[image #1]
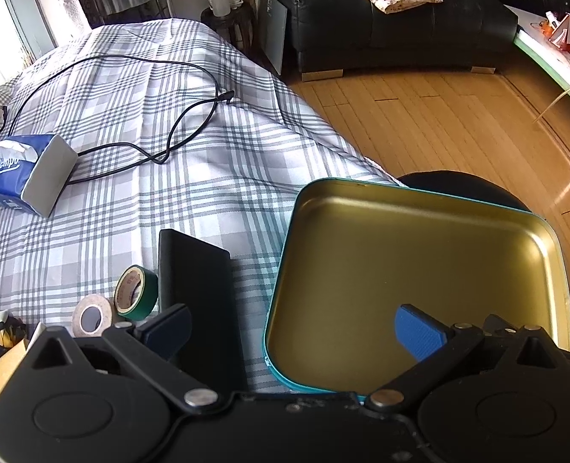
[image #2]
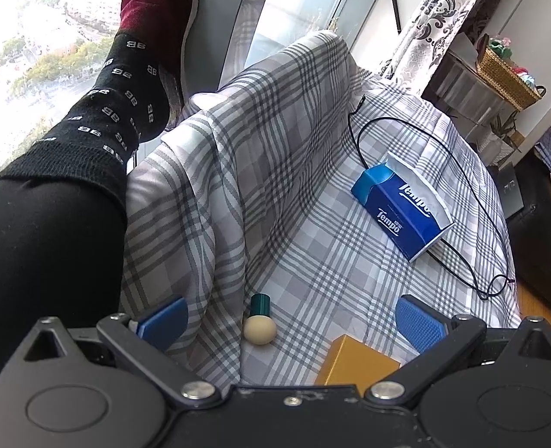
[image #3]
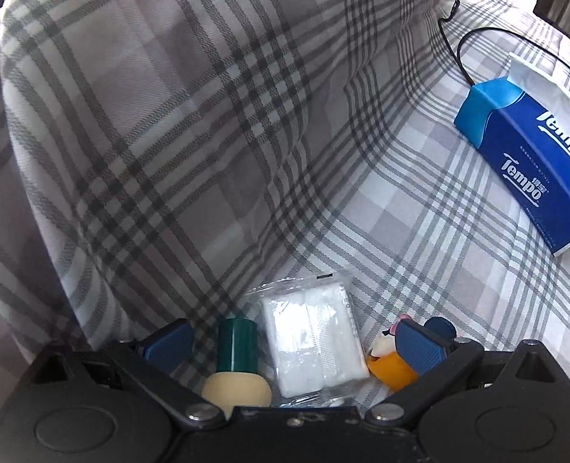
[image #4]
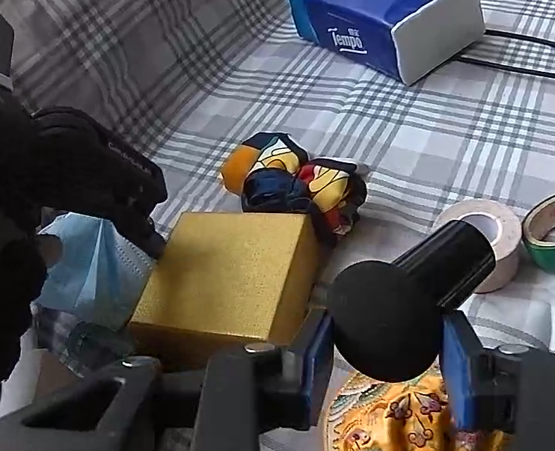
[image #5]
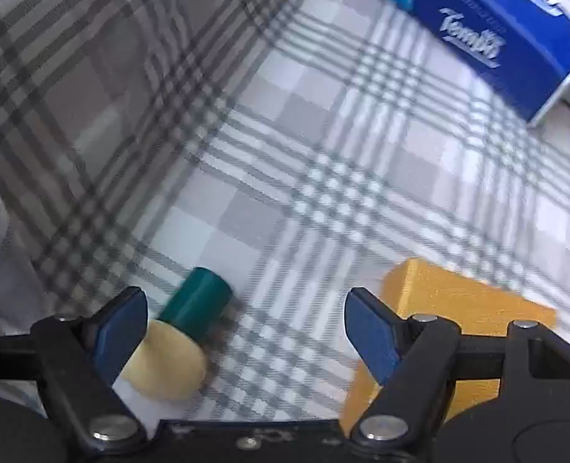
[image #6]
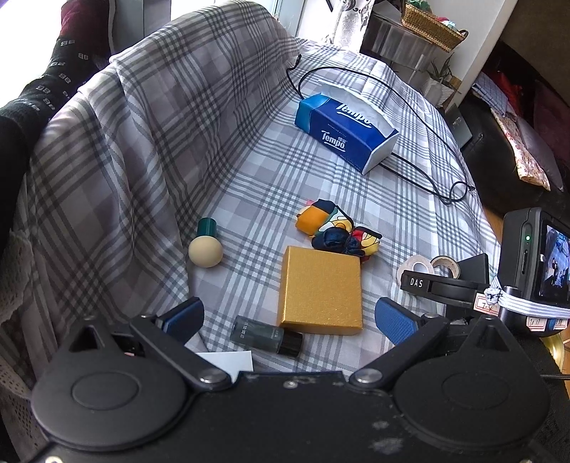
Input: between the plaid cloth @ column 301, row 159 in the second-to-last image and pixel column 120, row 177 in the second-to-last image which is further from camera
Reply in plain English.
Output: The plaid cloth @ column 301, row 159 in the second-to-last image, it's more distant.
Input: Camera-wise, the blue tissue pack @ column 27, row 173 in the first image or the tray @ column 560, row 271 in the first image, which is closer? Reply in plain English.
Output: The tray is closest.
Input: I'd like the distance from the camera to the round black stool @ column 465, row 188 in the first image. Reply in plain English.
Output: It's 43.9 centimeters away.
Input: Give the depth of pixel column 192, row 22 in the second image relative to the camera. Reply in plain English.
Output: The camera is 30.5 centimeters from pixel column 192, row 22 in the second image.
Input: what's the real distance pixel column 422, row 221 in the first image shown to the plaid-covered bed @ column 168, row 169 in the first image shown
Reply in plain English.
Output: They're about 28.6 centimeters apart.
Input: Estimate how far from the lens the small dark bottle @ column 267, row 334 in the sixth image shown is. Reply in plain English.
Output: 23.7 centimeters or so.
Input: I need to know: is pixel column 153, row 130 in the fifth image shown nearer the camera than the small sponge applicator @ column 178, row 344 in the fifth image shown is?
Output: no
